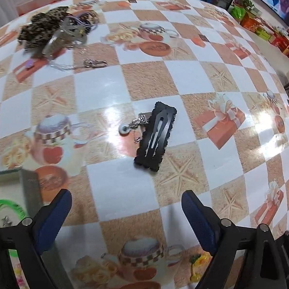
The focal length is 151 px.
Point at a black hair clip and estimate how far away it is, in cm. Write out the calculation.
Position in the image: (156, 136)
Opposite edges: (143, 132), (167, 140)
Apparent size = sqrt((167 - 143)^2 + (140 - 132)^2) = 25 px
Physical size ≈ 2.8 cm
Distance = focal length * physical size / apparent size = 151 * 2.8 / 25 = 16.9 cm
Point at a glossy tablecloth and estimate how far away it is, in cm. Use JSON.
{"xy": [100, 85], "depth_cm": 18.0}
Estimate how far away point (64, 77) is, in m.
0.182
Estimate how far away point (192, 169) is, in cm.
16.2
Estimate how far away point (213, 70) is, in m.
0.197
